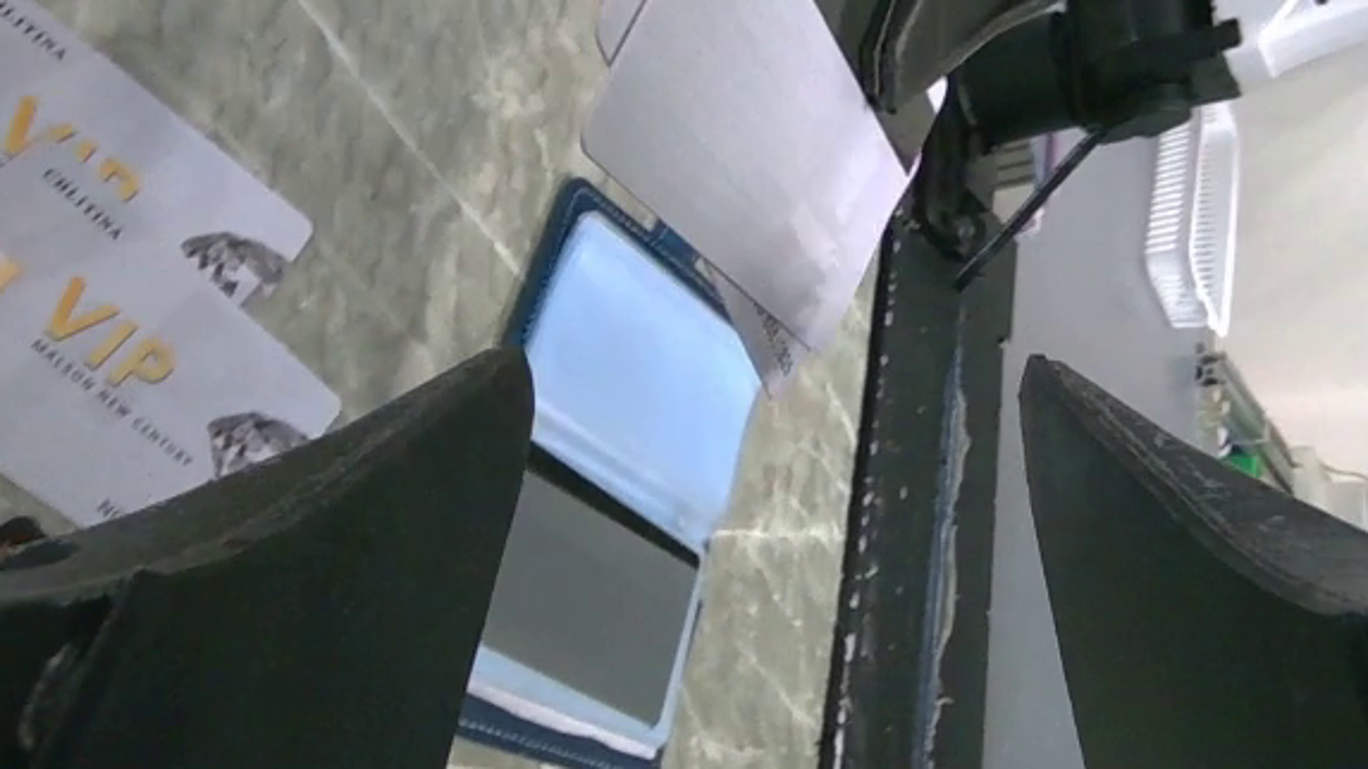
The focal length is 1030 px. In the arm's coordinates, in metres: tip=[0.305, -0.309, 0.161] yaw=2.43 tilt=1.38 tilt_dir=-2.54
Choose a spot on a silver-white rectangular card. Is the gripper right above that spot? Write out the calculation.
Silver-white rectangular card: pixel (39, 330)
Where the gripper would land: (263, 464)
Gap right in the picture ≈ -0.050 m
Gap up in the picture ≈ 0.019 m
Picture right, in the arm's axes = (cos(yaw), sin(yaw)) = (cos(2.43), sin(2.43)) = (-0.757, 0.653)
Picture up, in the arm's axes = (-sin(yaw), cos(yaw)) = (-0.653, -0.757)
Move = gap right * picture right + gap up * picture up = -0.050 * (-0.757, 0.653) + 0.019 * (-0.653, -0.757) = (0.025, -0.047) m
New position = tip + move = (0.305, -0.309) + (0.025, -0.047) = (0.330, -0.356) m
Distance to move = sqrt(0.025^2 + (-0.047)^2) = 0.053 m
Lined up (within 0.02 m)? 0.053 >= 0.02, so no
